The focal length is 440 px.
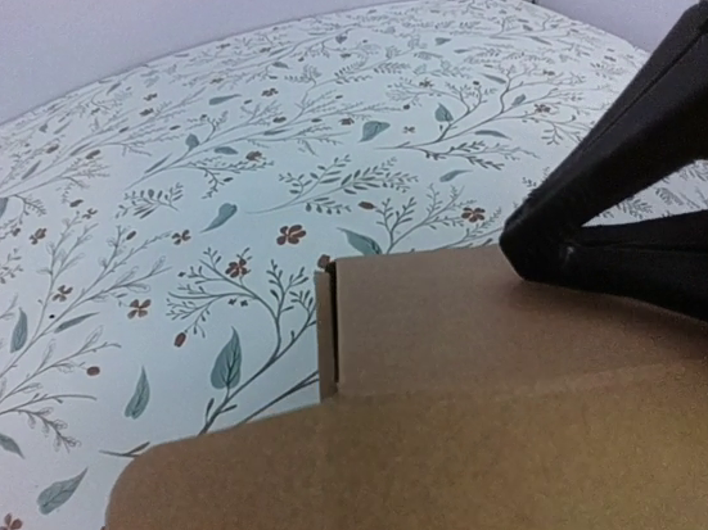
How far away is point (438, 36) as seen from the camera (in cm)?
46.6

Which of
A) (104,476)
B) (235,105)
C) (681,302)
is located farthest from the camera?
(235,105)

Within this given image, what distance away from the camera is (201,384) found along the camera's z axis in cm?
18.2

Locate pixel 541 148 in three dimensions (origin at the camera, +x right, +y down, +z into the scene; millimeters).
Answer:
(136, -85, 291)

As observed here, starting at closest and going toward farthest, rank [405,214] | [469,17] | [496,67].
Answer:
1. [405,214]
2. [496,67]
3. [469,17]

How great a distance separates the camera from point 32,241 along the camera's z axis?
0.261 metres

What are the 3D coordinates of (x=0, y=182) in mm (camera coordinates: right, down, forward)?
(-348, -80, 330)

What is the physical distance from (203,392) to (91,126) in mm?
348

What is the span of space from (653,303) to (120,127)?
1.414 ft

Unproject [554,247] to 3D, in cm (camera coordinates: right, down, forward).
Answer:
(4.9, -0.4, 9.9)

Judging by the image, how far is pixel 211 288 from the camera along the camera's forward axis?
0.720 feet

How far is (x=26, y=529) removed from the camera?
130mm

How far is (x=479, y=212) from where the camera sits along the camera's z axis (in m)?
0.246

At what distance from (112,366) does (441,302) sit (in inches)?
6.43

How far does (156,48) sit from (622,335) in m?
0.606

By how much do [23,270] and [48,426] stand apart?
13.2 cm

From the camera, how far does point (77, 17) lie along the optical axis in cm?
41.7

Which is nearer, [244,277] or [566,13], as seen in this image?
[244,277]

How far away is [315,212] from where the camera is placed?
0.255 meters

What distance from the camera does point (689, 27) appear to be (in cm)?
6.3

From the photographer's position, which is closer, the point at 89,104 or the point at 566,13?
the point at 89,104

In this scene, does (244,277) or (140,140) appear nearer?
(244,277)

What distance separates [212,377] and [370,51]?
0.384m
